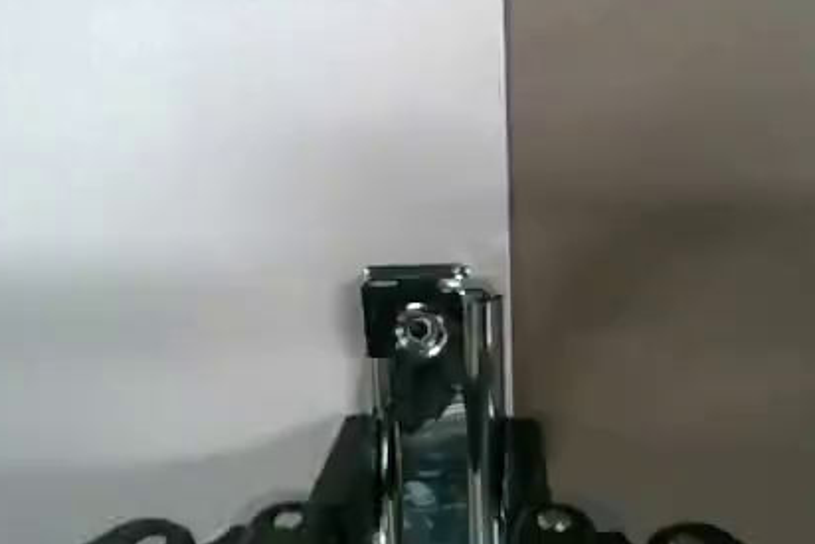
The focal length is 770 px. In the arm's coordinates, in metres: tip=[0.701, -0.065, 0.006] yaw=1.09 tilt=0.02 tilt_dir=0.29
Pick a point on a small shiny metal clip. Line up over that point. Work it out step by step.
Small shiny metal clip: at (428, 378)
Where the gripper would land: (445, 459)
Error right in the image ≈ -0.003 m
Error up in the image ≈ 0.020 m
Image right, in the arm's axes = (cos(yaw), sin(yaw)) = (cos(1.09), sin(1.09)) = (0.462, 0.887)
Image up, in the arm's axes = (-sin(yaw), cos(yaw)) = (-0.887, 0.462)
Move = error right · image right + error up · image up = -0.003 · (0.462, 0.887) + 0.020 · (-0.887, 0.462) = (-0.019, 0.007) m
Target = tip + move = (0.701, -0.065) + (-0.019, 0.007) = (0.682, -0.058) m
Distance to move = √((-0.019)² + 0.007²) = 0.02025 m
Lined up before moving (within 0.02 m)? 0.02025 ≥ 0.02, so no
